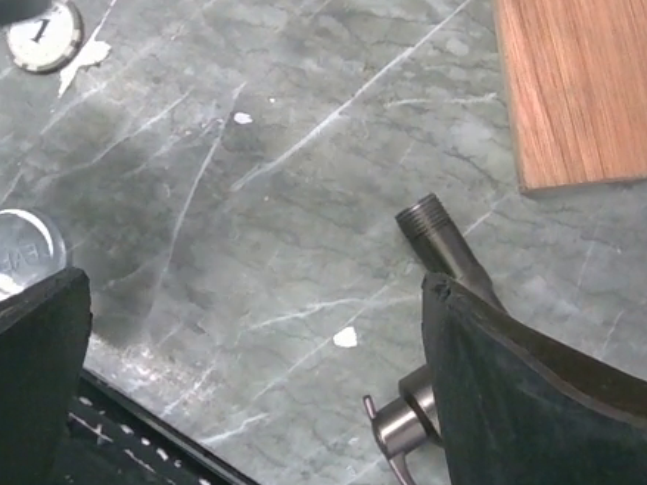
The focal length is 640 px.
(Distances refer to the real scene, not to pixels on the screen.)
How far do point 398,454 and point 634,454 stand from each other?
19.5 cm

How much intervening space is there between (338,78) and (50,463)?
0.204 m

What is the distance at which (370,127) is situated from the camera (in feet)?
0.916

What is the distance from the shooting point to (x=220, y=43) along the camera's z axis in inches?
11.26

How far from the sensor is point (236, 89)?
0.285 metres

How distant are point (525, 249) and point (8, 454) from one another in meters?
0.219

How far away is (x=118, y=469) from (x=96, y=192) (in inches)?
4.88

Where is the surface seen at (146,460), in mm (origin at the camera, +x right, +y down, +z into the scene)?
(-78, 95, 280)

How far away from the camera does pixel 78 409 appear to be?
28.4 centimetres

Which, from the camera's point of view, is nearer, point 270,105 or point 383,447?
point 383,447

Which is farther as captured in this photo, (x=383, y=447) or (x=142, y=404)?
(x=142, y=404)

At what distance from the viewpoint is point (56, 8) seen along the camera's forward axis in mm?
290

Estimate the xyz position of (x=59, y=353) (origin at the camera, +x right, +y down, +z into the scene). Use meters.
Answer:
(-0.053, 0.022, 0.126)

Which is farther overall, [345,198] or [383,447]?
[345,198]

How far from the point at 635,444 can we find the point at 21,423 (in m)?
0.093

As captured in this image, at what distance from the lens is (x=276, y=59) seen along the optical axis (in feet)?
0.931

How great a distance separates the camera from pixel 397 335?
10.82 inches

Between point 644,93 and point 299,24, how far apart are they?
0.145 metres

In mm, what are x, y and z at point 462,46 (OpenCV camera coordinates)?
(59, -85, 277)

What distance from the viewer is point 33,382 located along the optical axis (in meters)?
0.112

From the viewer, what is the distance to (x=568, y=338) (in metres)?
0.270
